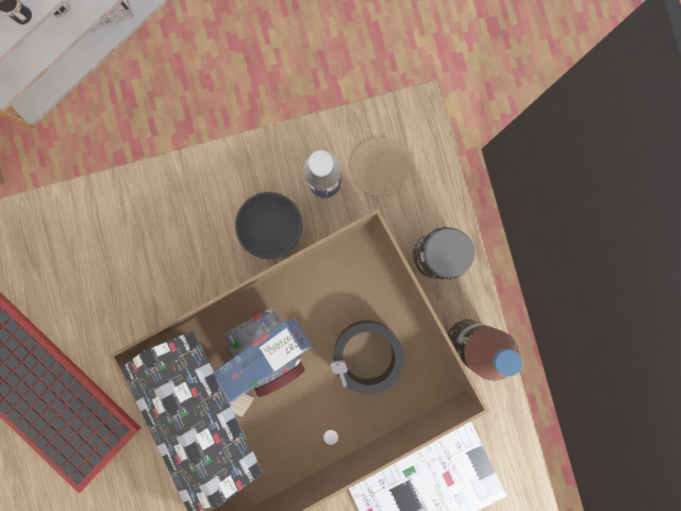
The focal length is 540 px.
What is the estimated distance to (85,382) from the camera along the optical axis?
810 millimetres

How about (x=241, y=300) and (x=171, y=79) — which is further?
(x=171, y=79)

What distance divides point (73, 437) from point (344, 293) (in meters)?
0.456

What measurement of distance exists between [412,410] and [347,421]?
99 millimetres

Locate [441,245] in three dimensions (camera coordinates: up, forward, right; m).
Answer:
(0.013, 0.715, 0.133)

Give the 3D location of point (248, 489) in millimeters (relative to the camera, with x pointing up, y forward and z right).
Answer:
(-352, 814, -139)

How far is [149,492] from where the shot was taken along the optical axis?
0.818 meters

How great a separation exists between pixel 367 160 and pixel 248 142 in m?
0.186

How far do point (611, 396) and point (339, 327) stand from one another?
2.565 feet

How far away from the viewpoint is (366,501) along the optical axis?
2.627 ft

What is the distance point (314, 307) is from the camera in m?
0.822

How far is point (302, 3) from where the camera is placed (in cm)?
171.6

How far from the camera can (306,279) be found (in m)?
0.823

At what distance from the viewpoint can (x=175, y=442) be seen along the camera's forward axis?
646 millimetres

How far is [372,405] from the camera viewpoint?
2.679 feet

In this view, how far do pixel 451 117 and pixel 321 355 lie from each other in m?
1.124

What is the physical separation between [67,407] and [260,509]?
32.5cm

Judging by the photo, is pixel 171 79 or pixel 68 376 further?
pixel 171 79

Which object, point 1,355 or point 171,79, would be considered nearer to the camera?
point 1,355

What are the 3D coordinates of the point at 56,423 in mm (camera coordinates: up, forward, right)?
(-250, 805, -423)

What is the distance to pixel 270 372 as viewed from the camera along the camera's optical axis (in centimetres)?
66.7
